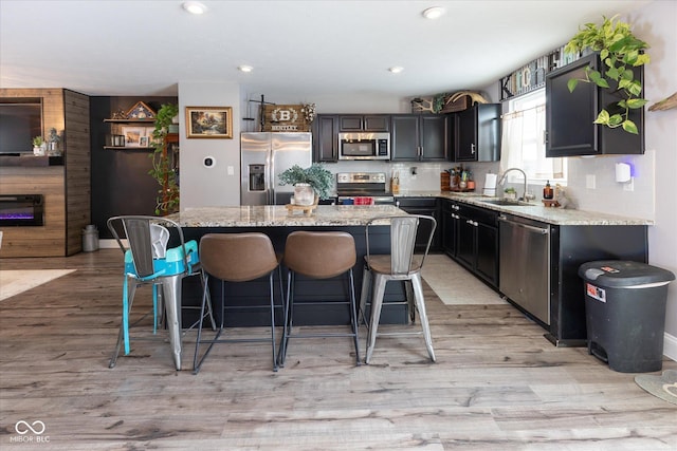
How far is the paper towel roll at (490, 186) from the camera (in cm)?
534.8
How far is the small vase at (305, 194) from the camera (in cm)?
335.0
